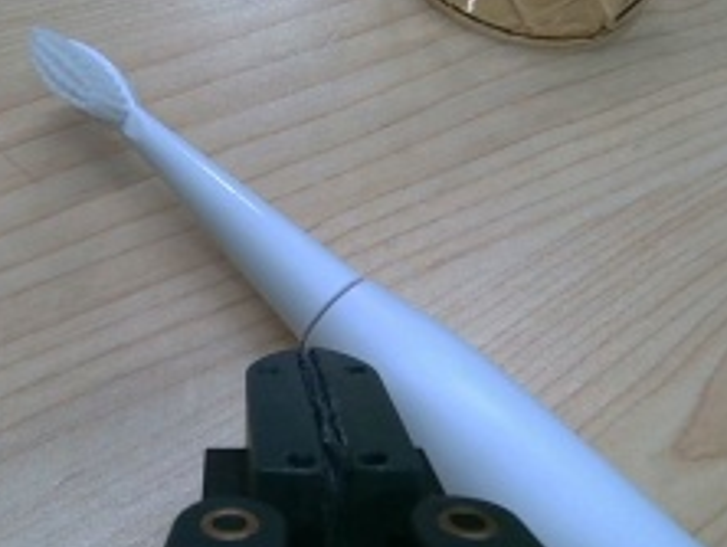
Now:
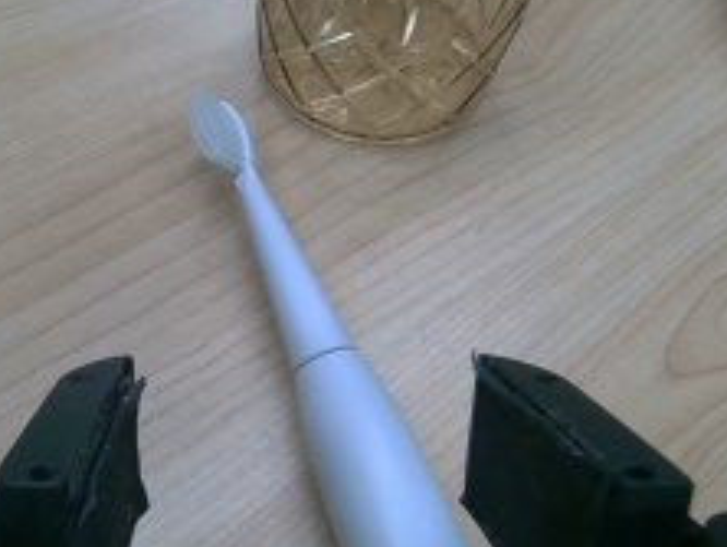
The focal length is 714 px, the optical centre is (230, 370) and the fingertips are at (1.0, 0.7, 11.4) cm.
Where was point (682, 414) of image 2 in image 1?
out of view
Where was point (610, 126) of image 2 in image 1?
out of view
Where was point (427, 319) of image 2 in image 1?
[579, 231]
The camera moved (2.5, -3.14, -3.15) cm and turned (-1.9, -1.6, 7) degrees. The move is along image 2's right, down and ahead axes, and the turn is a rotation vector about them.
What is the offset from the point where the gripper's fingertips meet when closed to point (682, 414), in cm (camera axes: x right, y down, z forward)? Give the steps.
Match in image 1: out of view, so can't triangulate
Depth by eye ~ 17.2 cm
Right of the camera = (x - centre x) * depth / focal length = (682 - 230) * 17.2 / 714 = 10.9 cm
Down from the camera = (y - centre y) * depth / focal length = (414 - 370) * 17.2 / 714 = 1.1 cm
From the fingertips = (right, down, depth) - fingertips = (10.9, 1.1, 17.2) - (1.0, 0.7, 11.4) = (9.9, 0.4, 5.8) cm
Between the fingers? no
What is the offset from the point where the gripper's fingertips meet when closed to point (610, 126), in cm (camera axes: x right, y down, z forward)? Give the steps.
Match in image 1: out of view, so can't triangulate
Depth by eye ~ 20.8 cm
Right of the camera ~ 11.2 cm
Down from the camera ~ -7.2 cm
From the fingertips = (right, down, depth) - fingertips = (11.2, -7.2, 20.8) - (1.0, 0.7, 11.4) = (10.2, -7.9, 9.4) cm
Between the fingers? no
